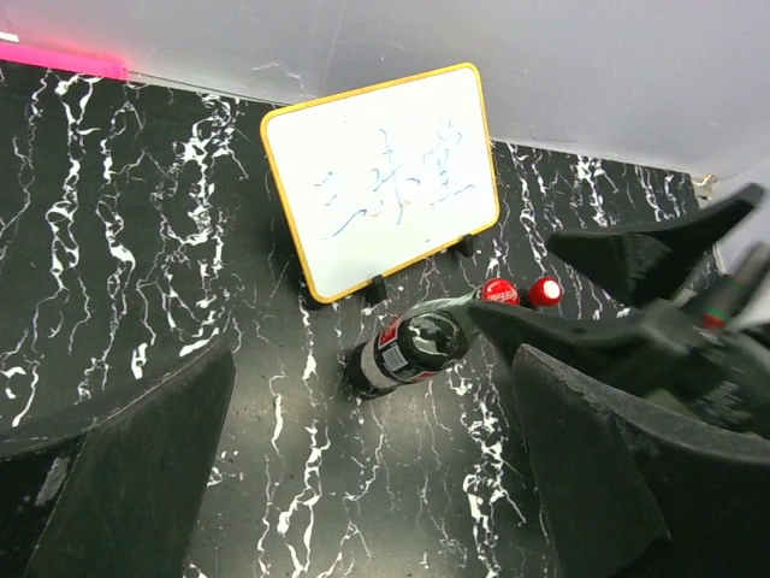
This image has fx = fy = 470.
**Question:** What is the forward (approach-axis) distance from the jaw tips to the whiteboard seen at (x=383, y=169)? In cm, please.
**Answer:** 37.3 cm forward.

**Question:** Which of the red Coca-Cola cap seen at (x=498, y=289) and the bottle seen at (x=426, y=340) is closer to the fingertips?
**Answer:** the red Coca-Cola cap

